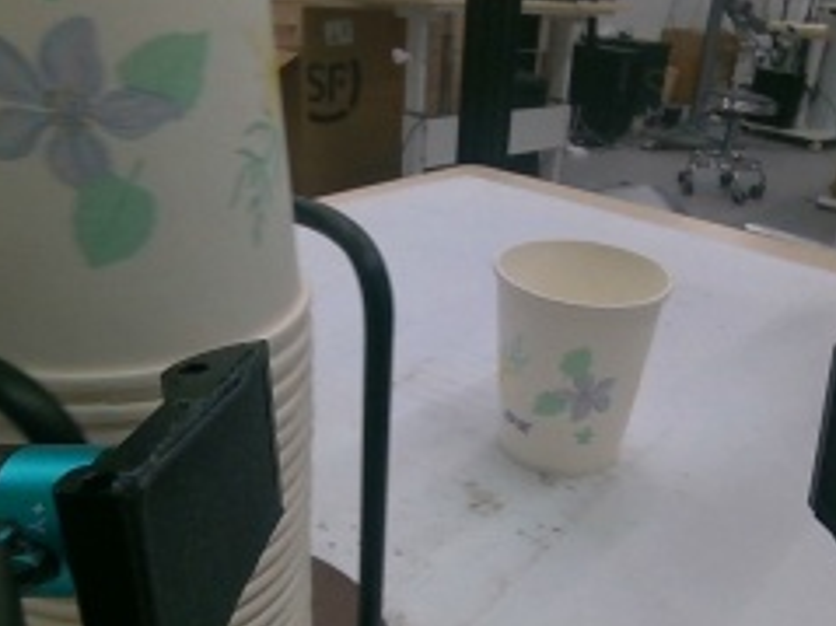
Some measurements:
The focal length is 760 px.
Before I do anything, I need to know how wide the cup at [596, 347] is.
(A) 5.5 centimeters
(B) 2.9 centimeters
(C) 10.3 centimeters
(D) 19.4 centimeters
A
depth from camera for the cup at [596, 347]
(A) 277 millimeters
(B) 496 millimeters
A
